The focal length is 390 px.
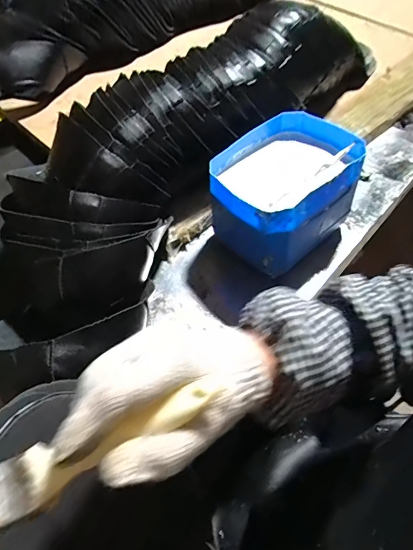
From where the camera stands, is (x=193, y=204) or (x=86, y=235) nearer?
(x=86, y=235)

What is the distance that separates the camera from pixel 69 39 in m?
0.756

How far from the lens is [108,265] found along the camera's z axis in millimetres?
456

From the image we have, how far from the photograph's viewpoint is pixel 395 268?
1.213 feet

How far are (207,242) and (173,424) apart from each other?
39.3cm

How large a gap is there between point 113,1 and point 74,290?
2.175 feet

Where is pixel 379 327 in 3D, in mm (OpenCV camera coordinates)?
(138, 42, 312)

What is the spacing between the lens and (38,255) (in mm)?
455

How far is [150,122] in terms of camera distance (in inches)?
19.52

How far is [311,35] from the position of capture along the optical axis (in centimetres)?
56.6

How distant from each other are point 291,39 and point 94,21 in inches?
17.09

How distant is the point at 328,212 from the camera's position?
0.502 metres

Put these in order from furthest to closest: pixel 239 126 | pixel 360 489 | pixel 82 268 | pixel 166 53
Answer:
pixel 166 53 → pixel 239 126 → pixel 82 268 → pixel 360 489

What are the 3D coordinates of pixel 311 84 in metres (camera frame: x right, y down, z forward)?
(0.163, -0.295, 0.608)

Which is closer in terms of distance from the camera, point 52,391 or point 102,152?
point 52,391

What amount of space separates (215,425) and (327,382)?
0.095 meters

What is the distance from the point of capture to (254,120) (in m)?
0.552

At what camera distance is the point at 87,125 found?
48.5 centimetres

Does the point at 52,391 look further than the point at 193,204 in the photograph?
No

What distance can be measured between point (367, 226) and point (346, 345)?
0.369 metres

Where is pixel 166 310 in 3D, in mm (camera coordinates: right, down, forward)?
(-52, 47, 511)

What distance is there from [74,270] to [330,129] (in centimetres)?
38.3

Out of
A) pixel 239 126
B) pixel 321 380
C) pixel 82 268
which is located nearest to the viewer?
pixel 321 380
